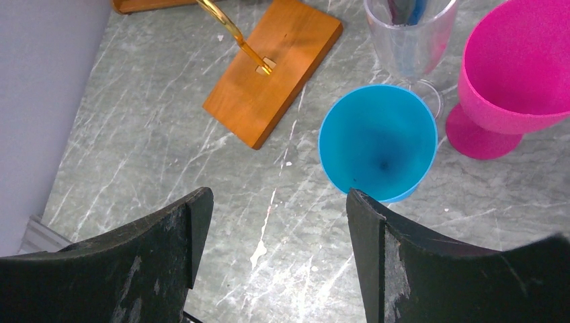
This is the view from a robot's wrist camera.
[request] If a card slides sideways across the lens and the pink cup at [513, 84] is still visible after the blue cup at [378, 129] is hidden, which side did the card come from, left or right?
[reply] left
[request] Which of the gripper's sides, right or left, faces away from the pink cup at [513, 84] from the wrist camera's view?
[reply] left
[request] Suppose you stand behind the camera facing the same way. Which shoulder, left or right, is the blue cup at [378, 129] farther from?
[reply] left
